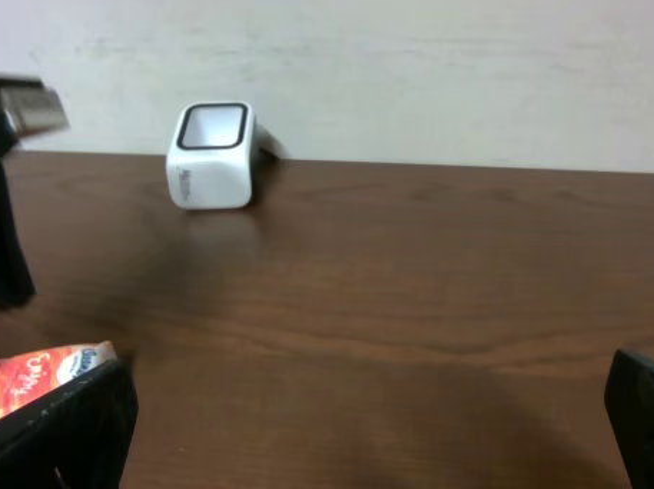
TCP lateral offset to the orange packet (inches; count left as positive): +7.9
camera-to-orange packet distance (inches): 10.8
